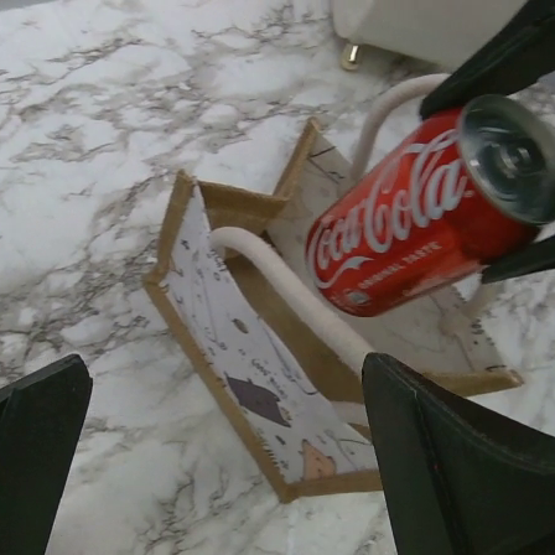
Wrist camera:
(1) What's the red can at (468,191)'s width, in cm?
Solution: 5.8 centimeters
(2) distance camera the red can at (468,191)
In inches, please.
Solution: 6.6 inches
